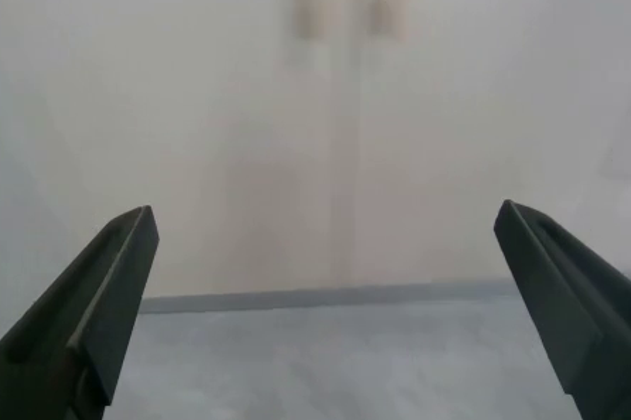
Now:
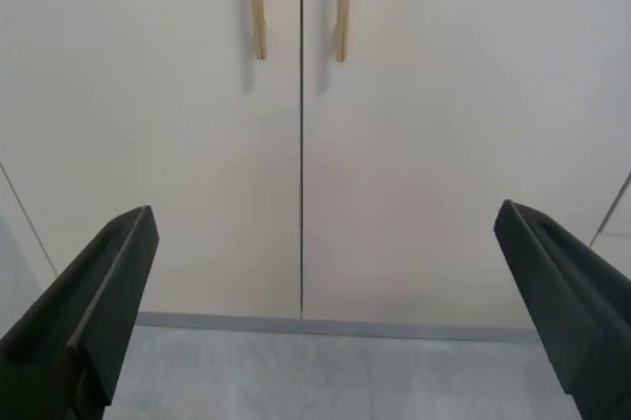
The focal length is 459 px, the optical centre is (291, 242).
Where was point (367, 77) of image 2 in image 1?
[406, 50]
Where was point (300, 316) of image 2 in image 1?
[337, 286]
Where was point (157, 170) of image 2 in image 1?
[210, 156]
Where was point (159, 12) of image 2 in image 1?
[217, 5]
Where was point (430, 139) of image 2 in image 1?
[462, 103]
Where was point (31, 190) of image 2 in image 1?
[86, 187]
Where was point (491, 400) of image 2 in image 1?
[523, 345]
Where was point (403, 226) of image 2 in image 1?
[437, 188]
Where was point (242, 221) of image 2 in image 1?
[289, 198]
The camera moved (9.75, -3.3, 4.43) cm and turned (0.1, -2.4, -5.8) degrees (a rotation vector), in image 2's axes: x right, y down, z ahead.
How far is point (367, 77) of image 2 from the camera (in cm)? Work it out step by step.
Match in image 1: (406, 50)
Lens distortion: small
Without the rotation = (406, 50) rotated by (-0.1, 2.4, 5.8) degrees = (446, 62)
Parallax in x = 446 - 367 = 79 px
Pixels from centre = 446 - 291 = 155 px
Depth = (focal length * move right - pixels from centre * move ahead) / parallax = (459 * 9.75 - 155 * 4.43) / 79 = (4475.25 - 686.65) / 79 = 3788.6 / 79 = 48.0 cm
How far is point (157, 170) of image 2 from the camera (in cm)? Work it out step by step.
Match in image 1: (210, 156)
Lens distortion: small
Without the rotation = (210, 156) rotated by (-0.1, 2.4, 5.8) degrees = (239, 151)
Parallax in x = 239 - 157 = 82 px
Pixels from centre = 239 - 291 = -52 px
Depth = (focal length * move right - pixels from centre * move ahead) / parallax = (459 * 9.75 - (-52) * 4.43) / 82 = (4475.25 - (-230.36)) / 82 = 4705.61 / 82 = 57.4 cm
